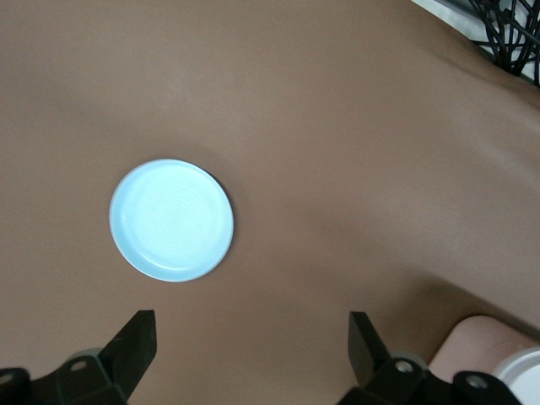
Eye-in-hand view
Q: How far in front of the end effector tip, along its axis, is the light blue plate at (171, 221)?
A: The gripper's remaining advance to be level with the light blue plate is 13.4 inches.
Q: To grab the light blue plate, do I steer left or right?
A: To bring the tool in line with the light blue plate, nudge it left.
Q: What up/down adjustment of the end effector, in its own frame, centers it on the light blue plate?
A: In the wrist camera image, the vertical offset of the light blue plate from the gripper's pointing line is 0.3 inches up.
